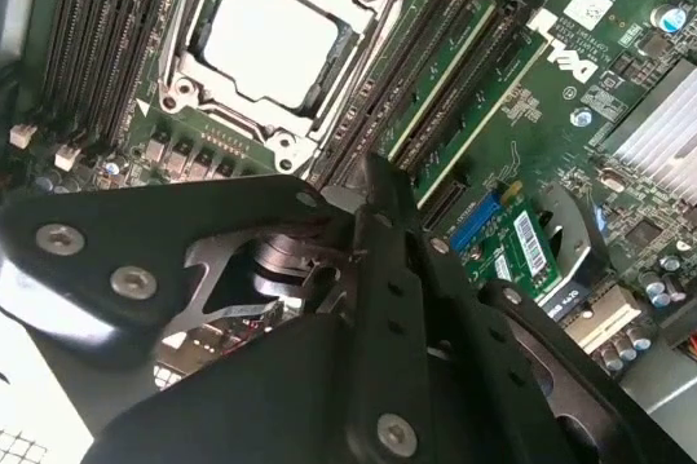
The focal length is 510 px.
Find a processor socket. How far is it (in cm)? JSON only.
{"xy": [282, 22], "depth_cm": 19.0}
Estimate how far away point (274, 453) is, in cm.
6.3
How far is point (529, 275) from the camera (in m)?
0.174
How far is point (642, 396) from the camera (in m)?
0.255
